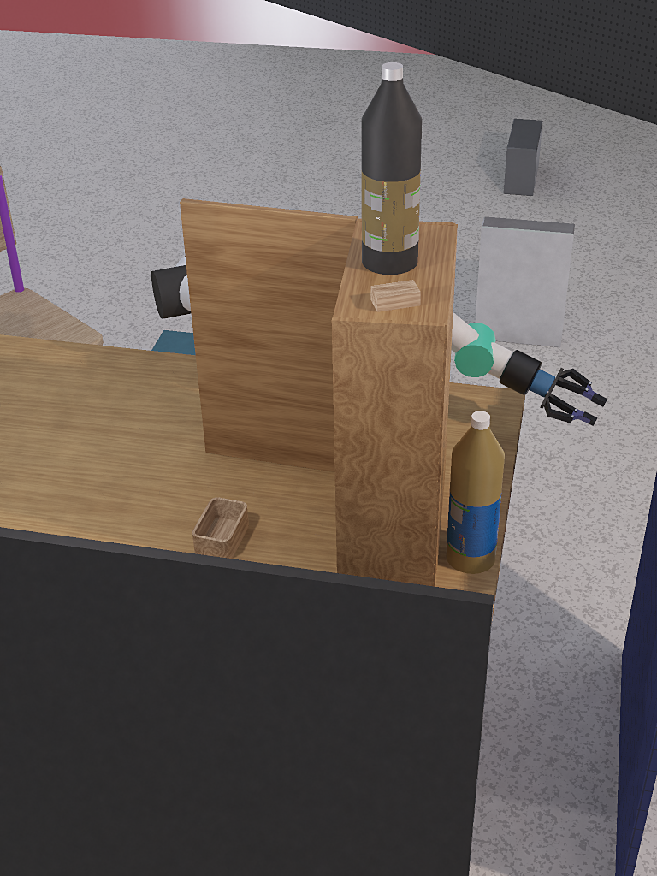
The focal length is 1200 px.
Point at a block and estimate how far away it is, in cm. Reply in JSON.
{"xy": [395, 295], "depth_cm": 175.1}
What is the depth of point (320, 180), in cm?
514.2
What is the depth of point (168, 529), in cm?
221.7
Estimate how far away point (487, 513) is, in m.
2.03
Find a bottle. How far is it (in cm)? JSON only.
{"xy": [391, 177], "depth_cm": 174.8}
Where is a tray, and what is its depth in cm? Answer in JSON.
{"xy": [221, 528], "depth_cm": 221.1}
